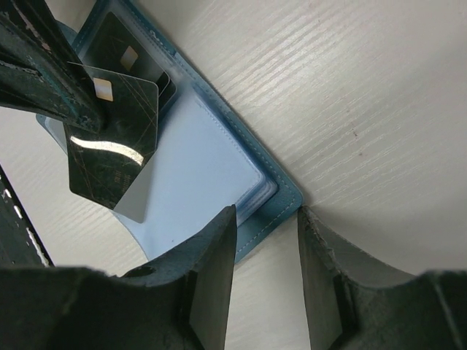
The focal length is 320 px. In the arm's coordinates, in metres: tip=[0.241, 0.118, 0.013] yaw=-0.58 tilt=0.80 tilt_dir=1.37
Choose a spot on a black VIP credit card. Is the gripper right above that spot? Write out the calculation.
Black VIP credit card: at (109, 154)
Spot straight below the gripper: (270, 208)
Gap right in the picture ≈ -0.093 m
Gap up in the picture ≈ 0.025 m
Picture right, in the arm's axes = (cos(yaw), sin(yaw)) = (cos(-0.58), sin(-0.58)) = (0.836, -0.548)
Picture up, in the arm's axes = (-sin(yaw), cos(yaw)) = (0.548, 0.836)
Move = gap right × picture right + gap up × picture up = -0.093 × (0.836, -0.548) + 0.025 × (0.548, 0.836) = (-0.064, 0.072) m
Target = tip + move = (0.241, 0.118) + (-0.064, 0.072) = (0.177, 0.190) m
Distance to move = √((-0.064)² + 0.072²) = 0.096 m
Lined up (within 0.02 m)? 0.096 ≥ 0.02, so no
